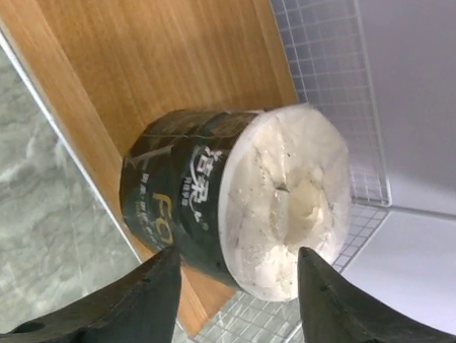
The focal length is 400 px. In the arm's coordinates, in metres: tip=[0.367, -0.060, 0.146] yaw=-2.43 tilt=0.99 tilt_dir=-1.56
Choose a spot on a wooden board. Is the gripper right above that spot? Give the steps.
Wooden board: at (124, 47)
Going straight down, the gripper lands at: (91, 208)
Error right in the image ≈ 0.020 m
Error up in the image ≈ 0.096 m
Image right, in the arm's axes = (cos(yaw), sin(yaw)) = (cos(-2.43), sin(-2.43)) = (-0.757, -0.653)
Image up, in the arm's axes = (-sin(yaw), cos(yaw)) = (0.653, -0.757)
Move = error right × image right + error up × image up = 0.020 × (-0.757, -0.653) + 0.096 × (0.653, -0.757) = (0.048, -0.086) m
New position = tip + move = (0.367, -0.060) + (0.048, -0.086) = (0.415, -0.146) m
Distance to move = √(0.048² + (-0.086)²) = 0.098 m
Lined up (within 0.02 m)? 0.098 ≥ 0.02, so no
